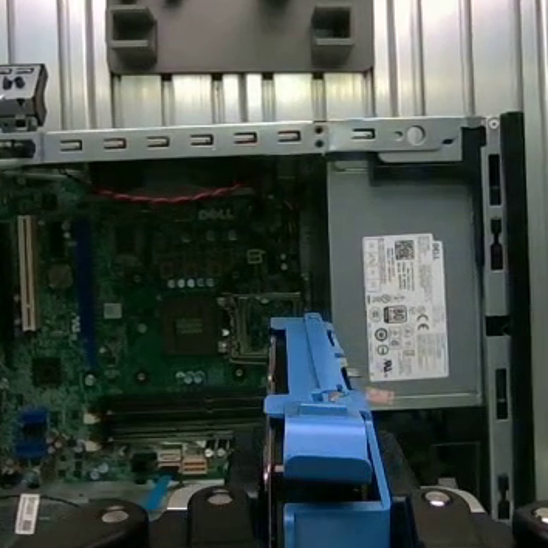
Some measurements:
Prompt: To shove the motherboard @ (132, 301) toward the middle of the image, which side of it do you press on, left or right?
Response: left

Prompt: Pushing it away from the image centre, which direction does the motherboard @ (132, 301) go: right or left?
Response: left

